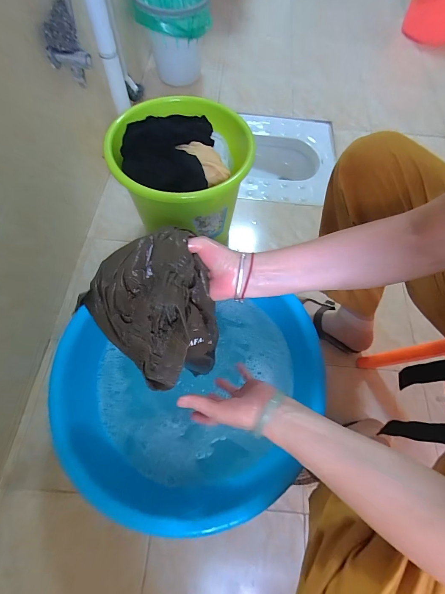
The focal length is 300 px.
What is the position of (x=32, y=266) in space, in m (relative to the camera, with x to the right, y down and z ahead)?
(-0.419, -0.071, 0.658)

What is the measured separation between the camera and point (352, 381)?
0.71 m

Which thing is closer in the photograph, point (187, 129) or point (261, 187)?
point (187, 129)

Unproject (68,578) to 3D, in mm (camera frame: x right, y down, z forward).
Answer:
(-280, 508, 584)

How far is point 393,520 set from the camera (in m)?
0.27

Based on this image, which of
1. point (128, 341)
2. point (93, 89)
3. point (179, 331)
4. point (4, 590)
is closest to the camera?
point (179, 331)

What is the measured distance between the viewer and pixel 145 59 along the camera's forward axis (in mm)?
1058

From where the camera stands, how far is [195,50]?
983 mm

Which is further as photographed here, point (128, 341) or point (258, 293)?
point (128, 341)

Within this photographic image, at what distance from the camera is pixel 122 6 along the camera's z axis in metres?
0.84

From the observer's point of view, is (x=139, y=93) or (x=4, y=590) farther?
(x=139, y=93)

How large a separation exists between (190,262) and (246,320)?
363 mm

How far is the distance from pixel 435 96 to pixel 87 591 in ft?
6.57

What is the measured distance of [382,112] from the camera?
4.131ft

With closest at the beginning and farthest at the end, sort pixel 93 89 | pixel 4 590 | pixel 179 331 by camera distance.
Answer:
pixel 179 331
pixel 4 590
pixel 93 89

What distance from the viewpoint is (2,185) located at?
21.67 inches

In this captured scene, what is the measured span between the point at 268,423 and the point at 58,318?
2.034ft

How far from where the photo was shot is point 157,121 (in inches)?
25.12

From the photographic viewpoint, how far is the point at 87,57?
612 mm

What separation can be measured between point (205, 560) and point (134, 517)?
241 millimetres

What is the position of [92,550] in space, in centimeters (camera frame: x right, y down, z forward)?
(-24.5, 47.5, 60.2)

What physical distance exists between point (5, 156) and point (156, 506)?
0.67 m

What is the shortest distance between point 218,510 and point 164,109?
2.672ft
